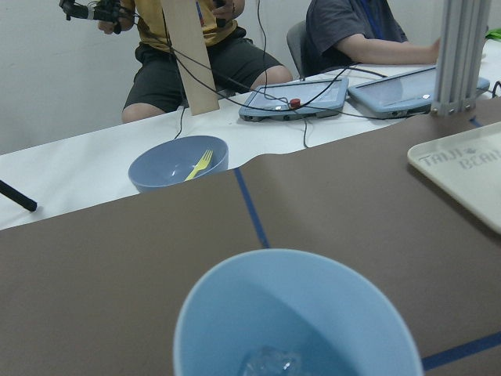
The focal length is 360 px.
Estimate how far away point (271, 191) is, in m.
0.54
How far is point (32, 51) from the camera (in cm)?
204.9
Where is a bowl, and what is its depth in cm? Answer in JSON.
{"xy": [164, 166], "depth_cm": 76.2}
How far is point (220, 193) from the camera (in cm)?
56.2
